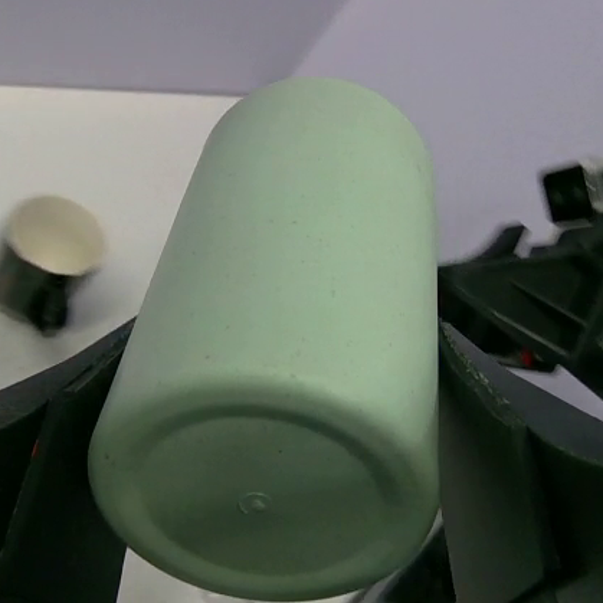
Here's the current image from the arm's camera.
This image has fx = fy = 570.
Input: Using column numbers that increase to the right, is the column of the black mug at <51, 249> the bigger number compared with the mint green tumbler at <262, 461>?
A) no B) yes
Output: A
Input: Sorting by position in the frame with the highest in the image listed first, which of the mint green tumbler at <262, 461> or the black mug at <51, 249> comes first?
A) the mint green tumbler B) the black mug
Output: B
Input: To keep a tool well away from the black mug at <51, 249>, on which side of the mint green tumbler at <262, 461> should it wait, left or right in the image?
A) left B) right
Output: B
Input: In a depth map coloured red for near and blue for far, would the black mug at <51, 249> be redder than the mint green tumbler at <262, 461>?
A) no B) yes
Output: A
